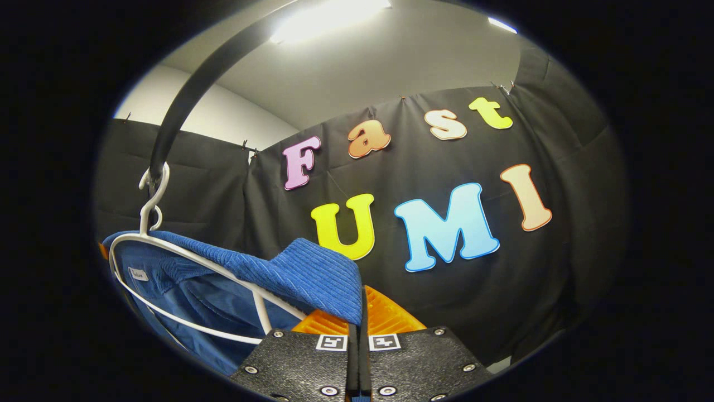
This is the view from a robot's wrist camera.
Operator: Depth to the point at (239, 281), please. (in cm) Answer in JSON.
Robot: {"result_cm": 11.0}
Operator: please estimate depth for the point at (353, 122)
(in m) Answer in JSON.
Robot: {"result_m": 1.013}
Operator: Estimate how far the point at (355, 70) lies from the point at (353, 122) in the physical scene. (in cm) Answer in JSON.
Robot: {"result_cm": 158.3}
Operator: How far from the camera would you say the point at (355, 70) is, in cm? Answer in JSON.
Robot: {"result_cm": 169.8}
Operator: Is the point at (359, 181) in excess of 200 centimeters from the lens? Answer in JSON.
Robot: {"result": false}
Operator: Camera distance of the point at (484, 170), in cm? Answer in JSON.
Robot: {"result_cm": 65.7}
